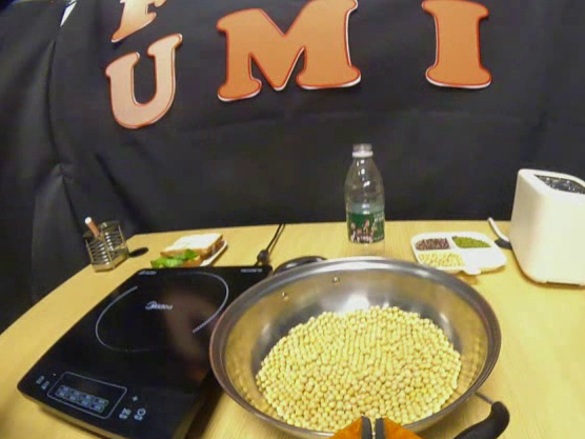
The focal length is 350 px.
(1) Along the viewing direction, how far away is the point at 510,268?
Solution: The camera is 44.2 cm from the point at 510,268.
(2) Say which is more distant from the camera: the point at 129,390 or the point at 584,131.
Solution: That would be the point at 584,131.
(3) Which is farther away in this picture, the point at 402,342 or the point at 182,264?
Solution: The point at 182,264 lies farther out.
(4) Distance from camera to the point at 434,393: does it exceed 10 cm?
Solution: Yes
